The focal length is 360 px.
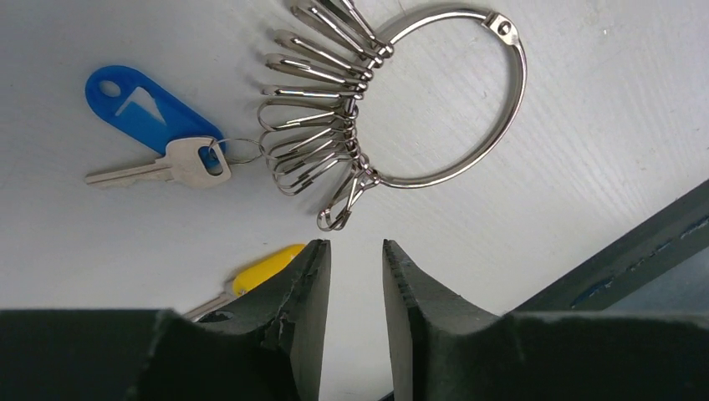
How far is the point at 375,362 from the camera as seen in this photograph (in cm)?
31.8

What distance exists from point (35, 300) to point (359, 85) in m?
0.183

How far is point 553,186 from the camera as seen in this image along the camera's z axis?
8.74 inches

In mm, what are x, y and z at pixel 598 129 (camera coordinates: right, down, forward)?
(133, -41, 200)

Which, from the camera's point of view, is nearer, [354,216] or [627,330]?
[627,330]

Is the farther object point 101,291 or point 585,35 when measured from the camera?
point 101,291

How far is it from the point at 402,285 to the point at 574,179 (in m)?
0.181

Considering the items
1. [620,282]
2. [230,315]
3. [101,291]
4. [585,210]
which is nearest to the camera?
[230,315]

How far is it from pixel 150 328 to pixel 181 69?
11.5cm

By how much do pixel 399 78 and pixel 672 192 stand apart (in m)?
0.249

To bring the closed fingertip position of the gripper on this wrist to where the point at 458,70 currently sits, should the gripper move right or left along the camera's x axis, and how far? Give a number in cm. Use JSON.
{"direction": "right", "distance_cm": 4.3}

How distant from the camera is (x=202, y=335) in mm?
39

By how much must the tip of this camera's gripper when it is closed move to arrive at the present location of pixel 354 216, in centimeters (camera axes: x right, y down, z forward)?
(-0.1, -1.2, 4.3)

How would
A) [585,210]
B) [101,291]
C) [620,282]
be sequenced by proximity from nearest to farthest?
[101,291], [585,210], [620,282]

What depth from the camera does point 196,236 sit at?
17.3 cm

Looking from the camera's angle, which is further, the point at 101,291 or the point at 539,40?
the point at 101,291

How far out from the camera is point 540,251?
10.59 inches

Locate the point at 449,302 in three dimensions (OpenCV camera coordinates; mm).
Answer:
(21, 23, 84)

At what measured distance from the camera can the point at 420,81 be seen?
0.497ft

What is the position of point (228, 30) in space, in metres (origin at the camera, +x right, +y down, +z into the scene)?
(-0.044, -0.058, 0.120)

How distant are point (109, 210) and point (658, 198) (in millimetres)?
345

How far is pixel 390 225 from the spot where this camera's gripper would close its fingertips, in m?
0.059

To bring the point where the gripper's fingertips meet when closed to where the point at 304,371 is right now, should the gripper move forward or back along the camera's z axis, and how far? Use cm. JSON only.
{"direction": "back", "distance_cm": 6.6}

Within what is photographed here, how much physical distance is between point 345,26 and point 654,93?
0.577 feet

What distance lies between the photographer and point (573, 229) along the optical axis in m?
0.260

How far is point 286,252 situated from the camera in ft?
0.635

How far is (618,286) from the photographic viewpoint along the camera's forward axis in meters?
0.355
